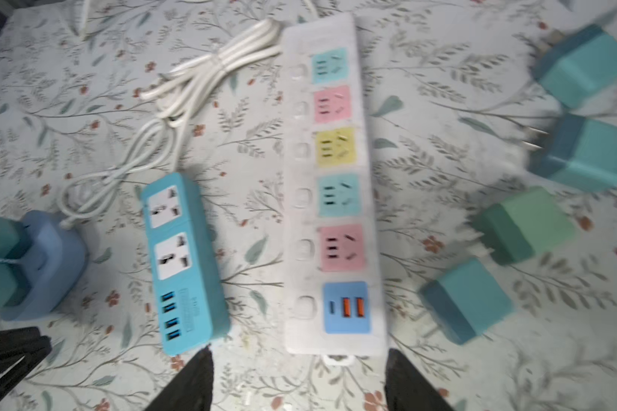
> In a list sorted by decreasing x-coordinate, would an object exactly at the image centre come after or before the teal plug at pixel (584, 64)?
after
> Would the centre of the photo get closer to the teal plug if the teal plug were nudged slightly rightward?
no
